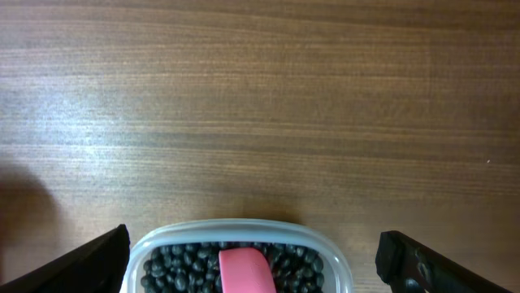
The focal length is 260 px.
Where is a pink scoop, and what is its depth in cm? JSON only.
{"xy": [246, 276], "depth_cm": 17.8}
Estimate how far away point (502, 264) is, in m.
0.238
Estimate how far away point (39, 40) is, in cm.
25.1
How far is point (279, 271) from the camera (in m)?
0.202
